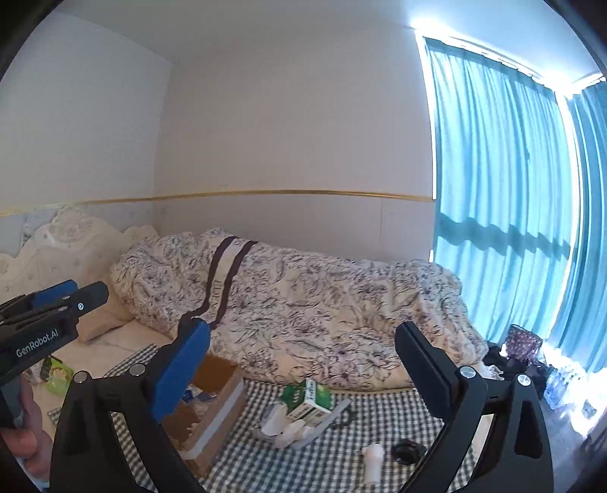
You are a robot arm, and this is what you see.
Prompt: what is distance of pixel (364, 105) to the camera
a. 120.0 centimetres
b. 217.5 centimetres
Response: a. 120.0 centimetres

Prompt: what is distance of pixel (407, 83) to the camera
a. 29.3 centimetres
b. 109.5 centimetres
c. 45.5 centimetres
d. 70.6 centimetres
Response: b. 109.5 centimetres

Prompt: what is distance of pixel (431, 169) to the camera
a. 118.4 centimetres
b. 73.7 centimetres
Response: a. 118.4 centimetres

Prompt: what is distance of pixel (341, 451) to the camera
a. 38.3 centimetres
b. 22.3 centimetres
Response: a. 38.3 centimetres

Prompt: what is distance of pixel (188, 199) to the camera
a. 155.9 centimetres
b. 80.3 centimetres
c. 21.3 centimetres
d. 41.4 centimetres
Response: a. 155.9 centimetres

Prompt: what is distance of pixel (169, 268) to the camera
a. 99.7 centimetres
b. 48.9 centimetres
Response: a. 99.7 centimetres

